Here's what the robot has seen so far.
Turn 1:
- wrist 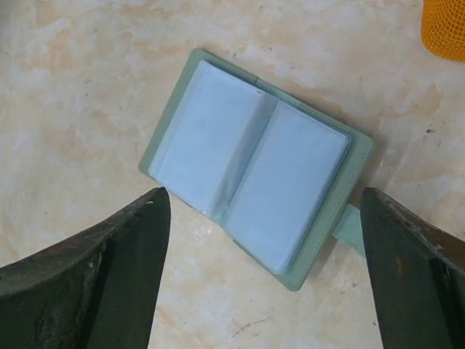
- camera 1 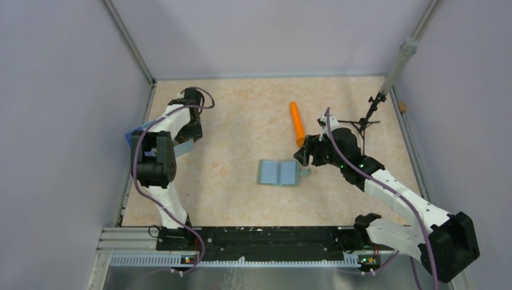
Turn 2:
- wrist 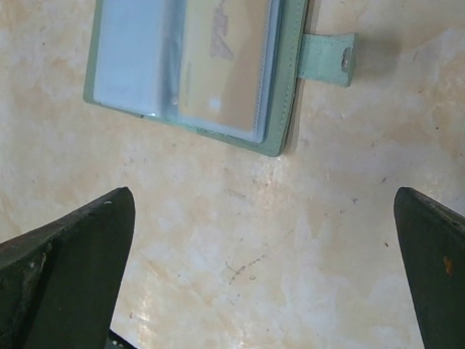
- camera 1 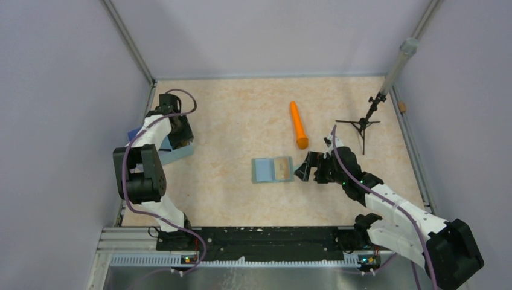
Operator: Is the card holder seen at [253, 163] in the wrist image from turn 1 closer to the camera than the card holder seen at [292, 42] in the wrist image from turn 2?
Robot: No.
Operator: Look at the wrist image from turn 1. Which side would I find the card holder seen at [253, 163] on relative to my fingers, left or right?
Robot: Left.
